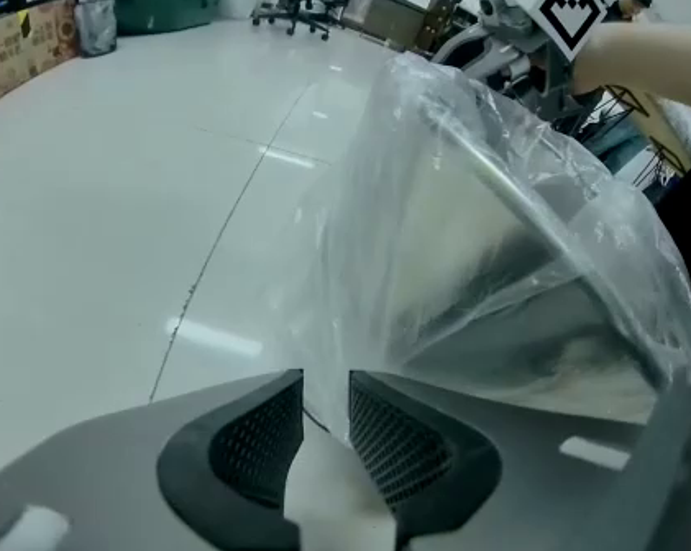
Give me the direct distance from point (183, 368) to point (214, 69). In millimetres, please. That's roughly 1035mm.
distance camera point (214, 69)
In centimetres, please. 67.9cm.
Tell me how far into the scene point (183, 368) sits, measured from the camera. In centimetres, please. Close to 25.2cm.
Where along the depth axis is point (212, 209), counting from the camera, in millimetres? It's about 375mm away.
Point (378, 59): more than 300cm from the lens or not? No.
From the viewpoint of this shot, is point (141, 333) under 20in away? Yes.
